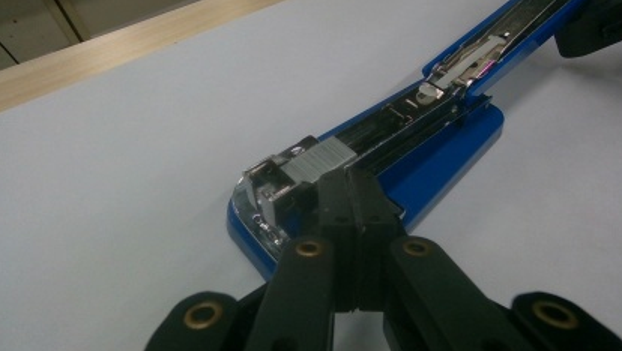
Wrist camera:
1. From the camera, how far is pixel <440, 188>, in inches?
5.1 inches
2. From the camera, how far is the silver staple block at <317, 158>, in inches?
3.7 inches
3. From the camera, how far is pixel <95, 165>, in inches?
6.1 inches
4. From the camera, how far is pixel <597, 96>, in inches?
6.9 inches
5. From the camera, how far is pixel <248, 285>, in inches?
4.5 inches
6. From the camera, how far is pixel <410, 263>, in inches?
2.6 inches
